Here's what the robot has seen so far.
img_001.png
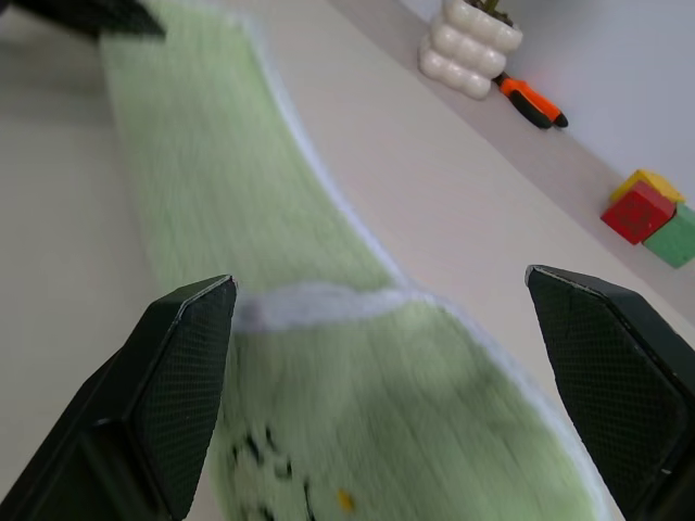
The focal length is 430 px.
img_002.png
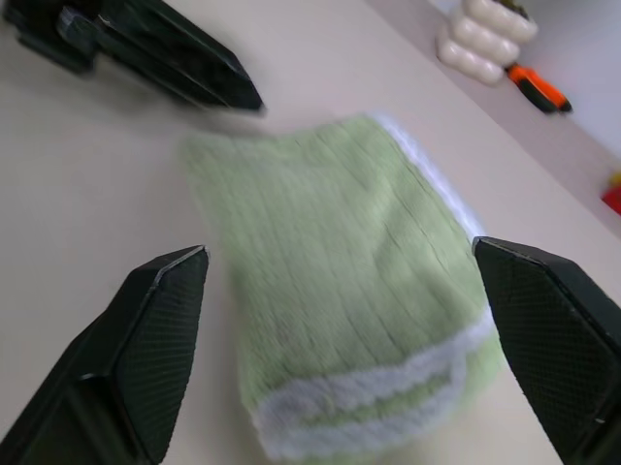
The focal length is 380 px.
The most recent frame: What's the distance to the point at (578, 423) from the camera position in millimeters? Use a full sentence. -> In camera coordinates, the point at (578, 423) has a depth of 63 millimetres.
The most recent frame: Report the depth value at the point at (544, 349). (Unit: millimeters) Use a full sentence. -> Relative to the camera, the point at (544, 349) sits at a depth of 72 millimetres.
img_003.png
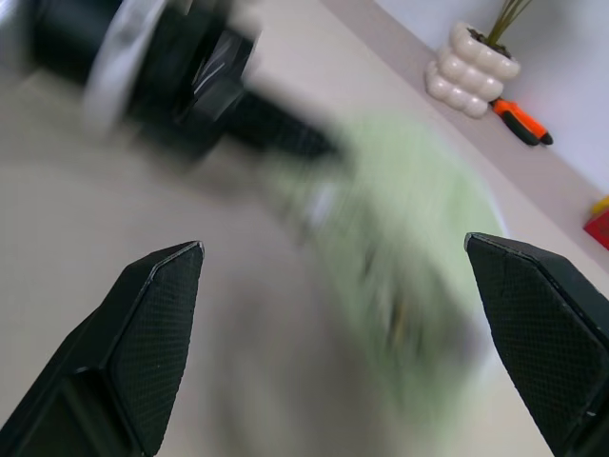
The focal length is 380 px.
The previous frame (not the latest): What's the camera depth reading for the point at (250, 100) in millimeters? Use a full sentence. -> In camera coordinates, the point at (250, 100) has a depth of 196 millimetres.
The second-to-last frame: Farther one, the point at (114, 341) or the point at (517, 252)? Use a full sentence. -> Measured from the camera, the farther of the point at (114, 341) and the point at (517, 252) is the point at (517, 252).
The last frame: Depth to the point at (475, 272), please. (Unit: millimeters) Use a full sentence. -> From the lens, the point at (475, 272) is about 102 millimetres away.
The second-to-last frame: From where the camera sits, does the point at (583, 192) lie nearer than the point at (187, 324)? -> No
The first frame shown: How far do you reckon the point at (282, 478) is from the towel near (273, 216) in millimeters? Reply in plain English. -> Straight-line distance, the point at (282, 478) to the towel near (273, 216): 112 millimetres.
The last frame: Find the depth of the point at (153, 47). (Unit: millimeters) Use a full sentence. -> In camera coordinates, the point at (153, 47) has a depth of 124 millimetres.
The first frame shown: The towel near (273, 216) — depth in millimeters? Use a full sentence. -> Along the camera's viewing axis, the towel near (273, 216) is 186 millimetres out.
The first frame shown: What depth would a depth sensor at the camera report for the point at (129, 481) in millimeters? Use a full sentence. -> In camera coordinates, the point at (129, 481) has a depth of 60 millimetres.
